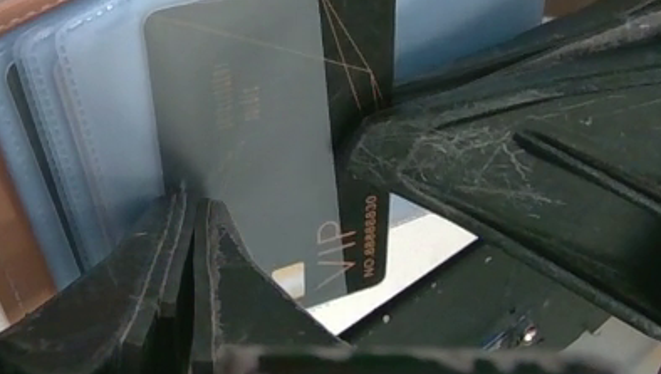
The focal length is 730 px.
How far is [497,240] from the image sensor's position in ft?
0.541

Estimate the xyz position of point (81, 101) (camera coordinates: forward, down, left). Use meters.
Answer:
(0.121, -0.015, 0.043)

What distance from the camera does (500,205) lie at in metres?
0.164

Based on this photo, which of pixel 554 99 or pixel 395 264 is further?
pixel 395 264

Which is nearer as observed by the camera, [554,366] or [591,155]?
[554,366]

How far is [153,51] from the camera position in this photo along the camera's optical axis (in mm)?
126

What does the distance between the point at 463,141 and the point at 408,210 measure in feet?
0.196

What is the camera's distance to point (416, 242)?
0.253 meters

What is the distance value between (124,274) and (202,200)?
42 millimetres

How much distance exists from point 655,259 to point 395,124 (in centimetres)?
6.5

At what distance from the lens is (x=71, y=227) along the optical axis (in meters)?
0.133

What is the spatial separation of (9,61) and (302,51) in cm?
5.8

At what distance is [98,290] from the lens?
90 mm

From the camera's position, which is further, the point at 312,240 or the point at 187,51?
the point at 312,240

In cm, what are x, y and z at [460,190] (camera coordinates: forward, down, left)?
(16.1, 0.0, -2.7)

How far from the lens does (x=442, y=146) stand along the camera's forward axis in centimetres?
15.6

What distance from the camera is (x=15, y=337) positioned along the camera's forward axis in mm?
75
